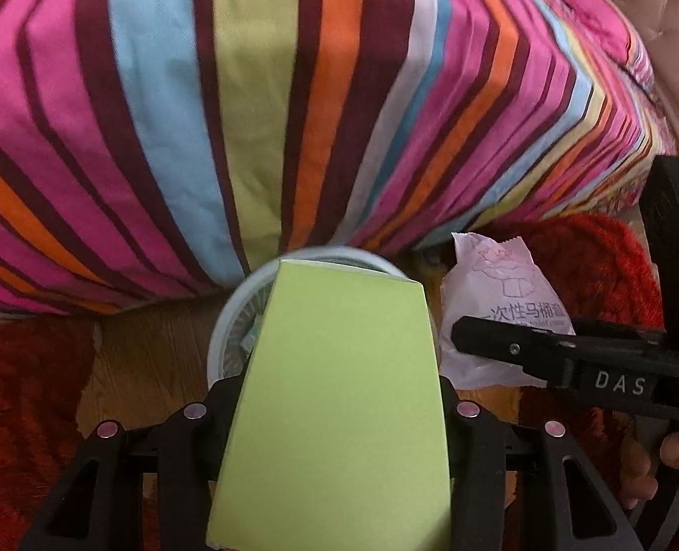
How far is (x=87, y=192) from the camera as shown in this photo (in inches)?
4.24

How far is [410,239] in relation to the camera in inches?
13.97

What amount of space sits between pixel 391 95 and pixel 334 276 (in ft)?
0.300

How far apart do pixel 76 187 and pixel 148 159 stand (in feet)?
0.138

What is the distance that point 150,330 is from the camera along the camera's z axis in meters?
0.439

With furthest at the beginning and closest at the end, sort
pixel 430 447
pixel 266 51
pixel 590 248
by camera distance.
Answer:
1. pixel 590 248
2. pixel 266 51
3. pixel 430 447

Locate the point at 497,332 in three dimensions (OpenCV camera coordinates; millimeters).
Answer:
(70, 25, 121)

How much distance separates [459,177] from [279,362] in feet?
0.674

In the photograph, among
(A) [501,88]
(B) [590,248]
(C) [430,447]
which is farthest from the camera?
(B) [590,248]

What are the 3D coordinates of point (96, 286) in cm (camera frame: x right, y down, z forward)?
(-19.3, 0.8, 18.8)

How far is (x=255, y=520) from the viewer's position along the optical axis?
46mm

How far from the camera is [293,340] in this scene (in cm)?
8.7

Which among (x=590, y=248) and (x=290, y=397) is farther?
(x=590, y=248)

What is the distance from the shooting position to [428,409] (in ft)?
0.231

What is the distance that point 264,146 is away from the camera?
0.138m

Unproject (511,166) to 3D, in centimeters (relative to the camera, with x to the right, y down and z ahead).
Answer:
(15.0, -9.6, 22.7)

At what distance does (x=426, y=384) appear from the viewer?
0.076 m

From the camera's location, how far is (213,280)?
27.1 centimetres

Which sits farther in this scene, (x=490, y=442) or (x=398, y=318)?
(x=398, y=318)

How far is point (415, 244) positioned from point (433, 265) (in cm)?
20.3

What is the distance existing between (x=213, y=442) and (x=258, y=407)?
1.8 centimetres

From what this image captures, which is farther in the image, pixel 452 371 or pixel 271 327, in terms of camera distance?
pixel 452 371

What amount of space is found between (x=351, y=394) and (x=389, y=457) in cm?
1.9
